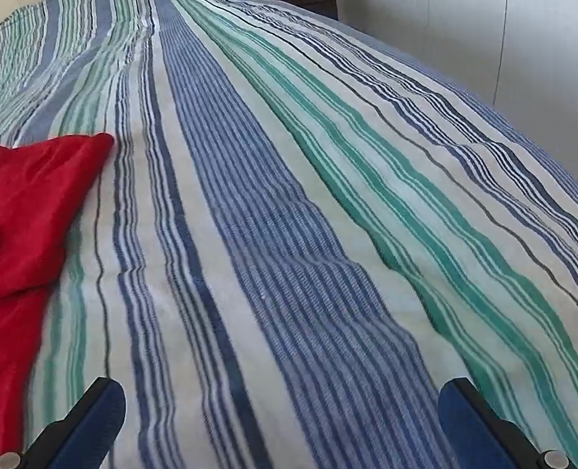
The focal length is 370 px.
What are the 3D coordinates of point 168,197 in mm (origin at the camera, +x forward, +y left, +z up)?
(221, 75, 24)

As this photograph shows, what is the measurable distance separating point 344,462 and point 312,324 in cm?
5.8

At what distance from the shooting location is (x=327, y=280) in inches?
6.29

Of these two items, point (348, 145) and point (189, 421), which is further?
point (348, 145)

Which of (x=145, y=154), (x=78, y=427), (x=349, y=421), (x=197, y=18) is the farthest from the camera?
(x=197, y=18)

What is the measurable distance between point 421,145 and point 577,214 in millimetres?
106

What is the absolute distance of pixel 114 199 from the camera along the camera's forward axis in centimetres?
23.3

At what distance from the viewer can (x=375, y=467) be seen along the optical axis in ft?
0.342

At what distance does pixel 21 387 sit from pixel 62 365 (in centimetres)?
2.7

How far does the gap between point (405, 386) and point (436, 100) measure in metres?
0.209

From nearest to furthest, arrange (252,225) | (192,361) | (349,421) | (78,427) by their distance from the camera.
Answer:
(78,427) → (349,421) → (192,361) → (252,225)

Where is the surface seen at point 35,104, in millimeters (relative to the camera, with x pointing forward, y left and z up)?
(463, 401, 222)

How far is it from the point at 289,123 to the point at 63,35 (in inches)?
46.65

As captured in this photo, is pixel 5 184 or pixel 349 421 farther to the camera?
pixel 5 184

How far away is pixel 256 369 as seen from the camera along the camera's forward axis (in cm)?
13.7

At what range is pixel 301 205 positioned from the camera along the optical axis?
0.633 ft

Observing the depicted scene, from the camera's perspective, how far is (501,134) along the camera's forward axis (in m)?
0.220

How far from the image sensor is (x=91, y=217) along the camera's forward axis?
0.224 meters

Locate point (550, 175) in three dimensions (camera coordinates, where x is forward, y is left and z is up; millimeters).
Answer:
(190, -166, 42)

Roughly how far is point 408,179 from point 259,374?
0.423 ft

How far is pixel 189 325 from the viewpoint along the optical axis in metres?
0.156

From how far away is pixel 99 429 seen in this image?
8.0 cm

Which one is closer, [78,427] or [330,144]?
[78,427]
